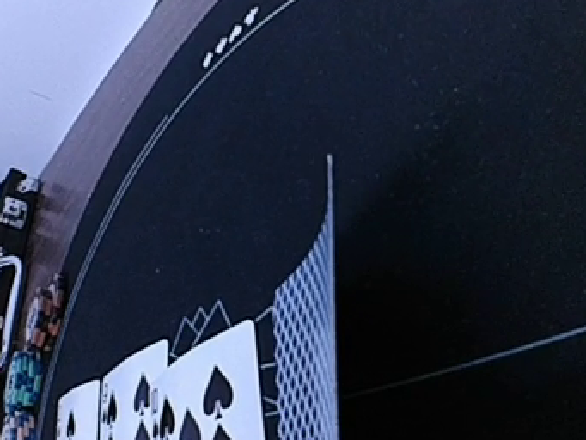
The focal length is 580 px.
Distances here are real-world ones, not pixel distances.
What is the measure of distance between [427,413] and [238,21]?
0.629 feet

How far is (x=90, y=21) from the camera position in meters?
0.428

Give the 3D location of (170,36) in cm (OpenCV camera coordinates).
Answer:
(-7.3, -10.8, 32.9)

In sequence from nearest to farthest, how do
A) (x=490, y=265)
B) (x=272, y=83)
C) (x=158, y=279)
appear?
(x=490, y=265) < (x=272, y=83) < (x=158, y=279)

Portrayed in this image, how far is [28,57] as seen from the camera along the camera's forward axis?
0.455 metres

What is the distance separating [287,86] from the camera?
185 mm

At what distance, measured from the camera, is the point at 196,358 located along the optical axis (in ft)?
0.559

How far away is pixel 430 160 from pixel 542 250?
3.6cm

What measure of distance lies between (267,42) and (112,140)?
0.577 ft

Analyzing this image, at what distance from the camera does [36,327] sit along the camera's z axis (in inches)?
12.25

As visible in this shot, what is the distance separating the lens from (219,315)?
0.569 ft

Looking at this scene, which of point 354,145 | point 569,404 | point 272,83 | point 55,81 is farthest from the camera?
point 55,81

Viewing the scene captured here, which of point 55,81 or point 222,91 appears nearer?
point 222,91

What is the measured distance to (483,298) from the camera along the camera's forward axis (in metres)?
0.101

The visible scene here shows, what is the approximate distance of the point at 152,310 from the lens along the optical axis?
0.703ft

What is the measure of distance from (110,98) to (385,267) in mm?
326

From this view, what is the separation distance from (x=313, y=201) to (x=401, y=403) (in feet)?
0.204

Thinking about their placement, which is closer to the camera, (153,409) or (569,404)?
(569,404)

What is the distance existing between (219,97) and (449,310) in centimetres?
15.0

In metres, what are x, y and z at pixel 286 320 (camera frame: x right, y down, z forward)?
(-0.002, 0.025, 0.142)

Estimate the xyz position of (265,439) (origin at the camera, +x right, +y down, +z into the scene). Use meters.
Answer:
(-0.007, 0.053, 0.135)

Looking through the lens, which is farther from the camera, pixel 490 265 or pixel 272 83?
pixel 272 83

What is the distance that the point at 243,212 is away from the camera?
0.595 ft
